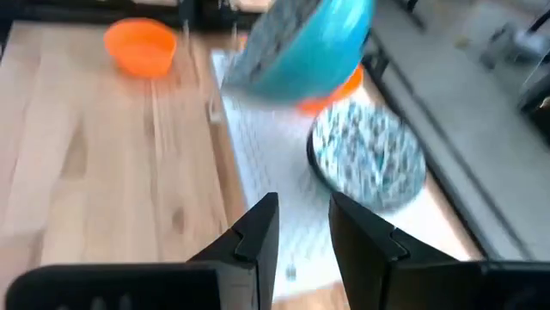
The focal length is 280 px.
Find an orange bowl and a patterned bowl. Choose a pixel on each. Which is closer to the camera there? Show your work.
Orange bowl: pixel (138, 39), depth ≈ 54.2 cm
Patterned bowl: pixel (365, 155), depth ≈ 28.7 cm
Comparison: 28.7 < 54.2
Closer: patterned bowl
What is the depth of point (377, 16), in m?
2.783
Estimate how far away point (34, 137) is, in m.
0.410
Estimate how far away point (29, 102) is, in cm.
44.1
